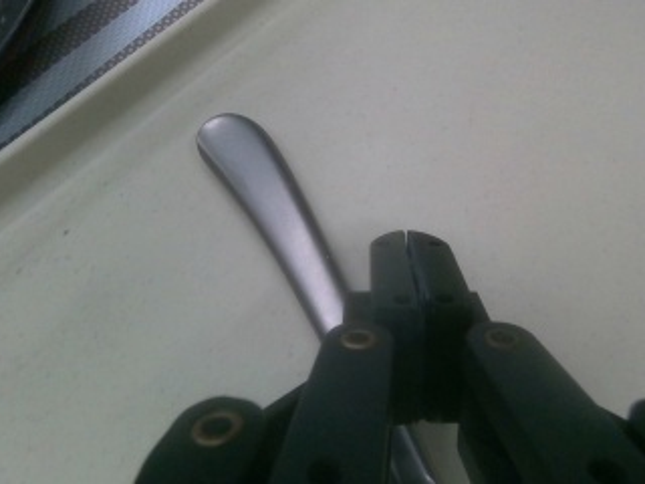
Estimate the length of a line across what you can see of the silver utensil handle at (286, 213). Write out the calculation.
Real size ≈ 1.4 cm
Endpoints: (261, 231), (305, 202)
Apparent size = sqrt((305 - 261)^2 + (231 - 202)^2) = 53 px
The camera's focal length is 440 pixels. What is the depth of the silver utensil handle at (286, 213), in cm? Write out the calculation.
Distance from the camera = focal length * real size / apparent size = 440 * 1.4 / 53 = 11.6 cm
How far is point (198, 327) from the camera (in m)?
0.108
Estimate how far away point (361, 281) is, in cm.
9.7
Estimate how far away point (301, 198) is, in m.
0.118
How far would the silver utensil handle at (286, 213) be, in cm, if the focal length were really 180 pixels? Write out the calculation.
Distance from the camera = focal length * real size / apparent size = 180 * 1.4 / 53 = 4.8 cm
